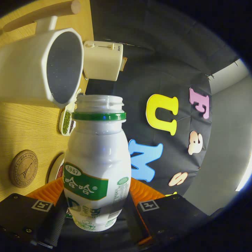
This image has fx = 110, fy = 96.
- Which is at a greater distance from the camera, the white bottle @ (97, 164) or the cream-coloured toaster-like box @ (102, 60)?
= cream-coloured toaster-like box
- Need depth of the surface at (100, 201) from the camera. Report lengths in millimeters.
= 70
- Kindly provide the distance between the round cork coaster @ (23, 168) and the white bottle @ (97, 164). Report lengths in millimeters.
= 177
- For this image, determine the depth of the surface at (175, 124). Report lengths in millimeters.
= 878
